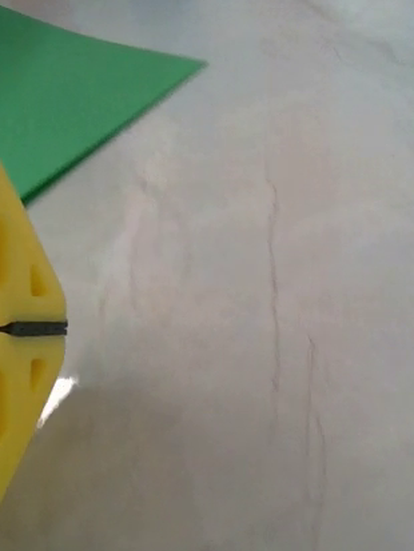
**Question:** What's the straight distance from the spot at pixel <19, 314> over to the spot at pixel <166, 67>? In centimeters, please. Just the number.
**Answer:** 13.1

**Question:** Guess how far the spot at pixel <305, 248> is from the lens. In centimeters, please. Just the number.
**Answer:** 11.1

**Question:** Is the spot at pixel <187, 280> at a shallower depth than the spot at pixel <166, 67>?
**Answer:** yes

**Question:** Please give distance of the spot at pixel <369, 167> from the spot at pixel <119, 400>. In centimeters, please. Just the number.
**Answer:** 7.9

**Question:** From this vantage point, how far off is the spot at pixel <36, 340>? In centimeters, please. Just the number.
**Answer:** 7.9

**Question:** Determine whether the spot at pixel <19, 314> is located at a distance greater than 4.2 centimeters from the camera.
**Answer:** yes

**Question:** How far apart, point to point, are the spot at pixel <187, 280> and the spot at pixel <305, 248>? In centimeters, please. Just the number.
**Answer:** 2.6

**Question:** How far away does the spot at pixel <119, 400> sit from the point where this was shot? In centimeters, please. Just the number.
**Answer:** 9.6

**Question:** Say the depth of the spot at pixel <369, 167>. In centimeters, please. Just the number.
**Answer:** 12.5

